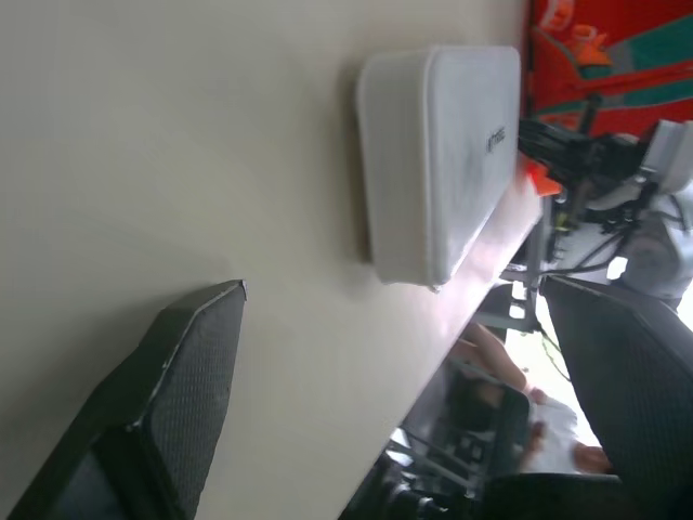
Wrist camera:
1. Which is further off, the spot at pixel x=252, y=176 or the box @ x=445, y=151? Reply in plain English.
The box @ x=445, y=151 is the farther one.
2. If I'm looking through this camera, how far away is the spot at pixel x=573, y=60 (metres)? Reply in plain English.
The camera is 0.379m from the spot at pixel x=573, y=60.
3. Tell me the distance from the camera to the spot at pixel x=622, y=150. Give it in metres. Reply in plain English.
Looks like 0.304m.
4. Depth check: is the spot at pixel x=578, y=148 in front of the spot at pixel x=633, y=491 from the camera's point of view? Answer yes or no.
no
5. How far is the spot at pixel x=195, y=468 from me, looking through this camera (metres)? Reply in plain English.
I'd say 0.069m.
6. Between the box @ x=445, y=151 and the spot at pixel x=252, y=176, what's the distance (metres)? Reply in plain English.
It's about 0.063m.
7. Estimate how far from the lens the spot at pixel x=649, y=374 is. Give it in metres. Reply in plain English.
0.067m or so.
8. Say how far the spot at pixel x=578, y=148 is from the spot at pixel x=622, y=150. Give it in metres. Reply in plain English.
Best guess: 0.030m.
